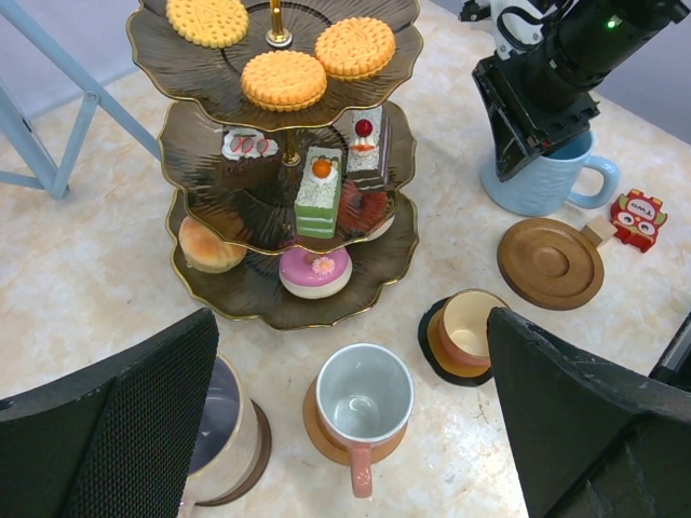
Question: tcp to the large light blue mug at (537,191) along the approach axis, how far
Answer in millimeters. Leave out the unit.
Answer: 296

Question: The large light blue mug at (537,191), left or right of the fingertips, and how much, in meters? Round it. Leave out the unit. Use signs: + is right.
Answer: 0.20

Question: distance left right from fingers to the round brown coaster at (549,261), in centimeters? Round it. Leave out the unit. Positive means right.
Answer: 21

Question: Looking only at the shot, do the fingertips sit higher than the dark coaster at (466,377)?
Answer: Yes.

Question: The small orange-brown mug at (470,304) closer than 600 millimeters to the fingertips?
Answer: Yes.

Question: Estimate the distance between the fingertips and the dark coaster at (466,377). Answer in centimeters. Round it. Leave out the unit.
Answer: 31

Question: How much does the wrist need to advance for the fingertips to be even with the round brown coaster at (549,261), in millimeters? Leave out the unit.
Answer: 235

